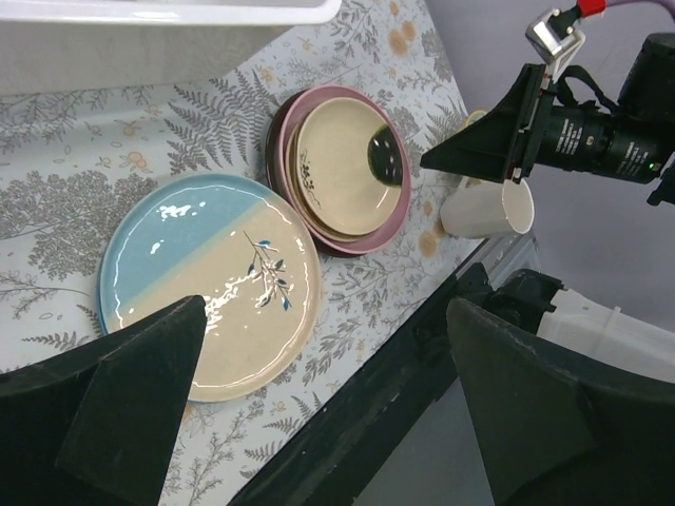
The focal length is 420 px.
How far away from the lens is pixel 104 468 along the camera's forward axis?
0.279 ft

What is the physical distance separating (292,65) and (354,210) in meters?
0.19

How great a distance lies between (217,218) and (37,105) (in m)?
0.17

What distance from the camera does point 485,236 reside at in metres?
0.59

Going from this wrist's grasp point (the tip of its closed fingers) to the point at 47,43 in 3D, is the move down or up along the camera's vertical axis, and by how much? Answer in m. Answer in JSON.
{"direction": "up", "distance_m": 0.139}

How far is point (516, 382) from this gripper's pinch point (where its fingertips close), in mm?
71

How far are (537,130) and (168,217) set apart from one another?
1.094ft

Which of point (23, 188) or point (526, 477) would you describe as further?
point (23, 188)

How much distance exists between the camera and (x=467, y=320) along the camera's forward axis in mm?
130

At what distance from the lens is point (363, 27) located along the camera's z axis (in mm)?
572

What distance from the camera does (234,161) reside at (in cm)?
43.4

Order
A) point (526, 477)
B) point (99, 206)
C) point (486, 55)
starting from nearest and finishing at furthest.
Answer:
point (526, 477), point (99, 206), point (486, 55)

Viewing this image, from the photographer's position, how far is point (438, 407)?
1.955 feet

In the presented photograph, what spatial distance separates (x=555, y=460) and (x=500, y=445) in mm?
27

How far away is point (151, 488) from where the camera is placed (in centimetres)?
10.7

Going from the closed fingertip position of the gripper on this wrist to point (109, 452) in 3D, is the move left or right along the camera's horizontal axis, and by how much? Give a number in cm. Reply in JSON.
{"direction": "left", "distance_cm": 4.5}

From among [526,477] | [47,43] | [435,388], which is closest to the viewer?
[526,477]

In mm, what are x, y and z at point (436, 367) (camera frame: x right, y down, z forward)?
(155, 160, 599)

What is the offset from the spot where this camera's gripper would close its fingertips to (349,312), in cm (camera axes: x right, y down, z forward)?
(2.6, 5.1, 36.1)

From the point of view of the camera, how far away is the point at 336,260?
1.658ft

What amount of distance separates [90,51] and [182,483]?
35.5 cm

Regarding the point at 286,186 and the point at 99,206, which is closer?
the point at 99,206

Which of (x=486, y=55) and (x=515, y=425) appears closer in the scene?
(x=515, y=425)

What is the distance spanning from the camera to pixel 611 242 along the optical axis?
2.344 ft

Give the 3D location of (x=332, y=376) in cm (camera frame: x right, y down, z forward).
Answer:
(0.4, 14.1, 48.5)

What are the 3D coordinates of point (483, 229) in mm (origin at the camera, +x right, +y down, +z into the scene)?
(217, -39, 580)

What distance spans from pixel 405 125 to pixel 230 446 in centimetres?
47.8
